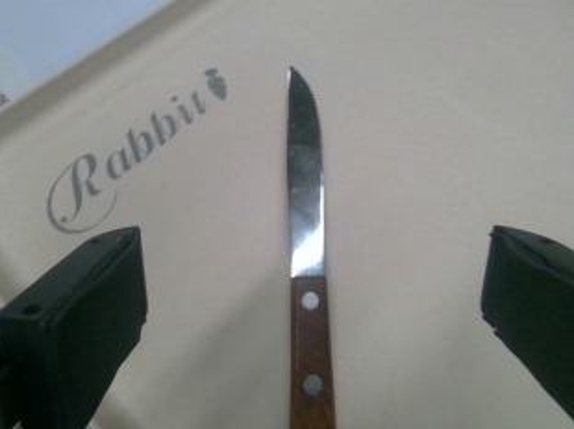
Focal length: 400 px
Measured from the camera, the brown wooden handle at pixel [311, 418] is 13 centimeters away.
